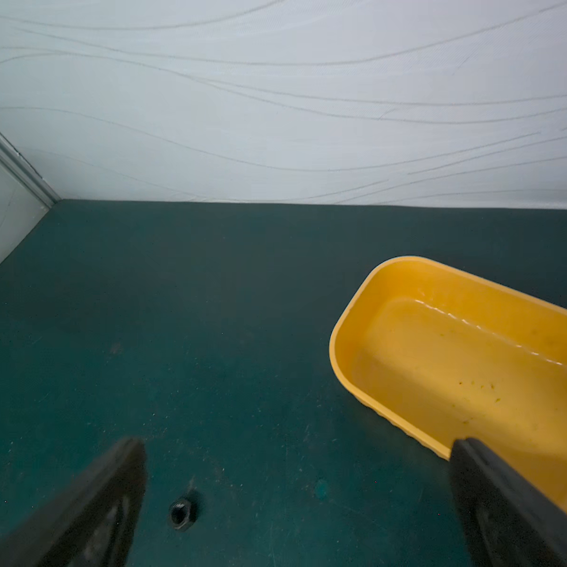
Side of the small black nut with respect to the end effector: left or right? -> Left.
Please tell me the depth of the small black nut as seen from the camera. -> 13 in.
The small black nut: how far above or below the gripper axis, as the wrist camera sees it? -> Down by 10 in.
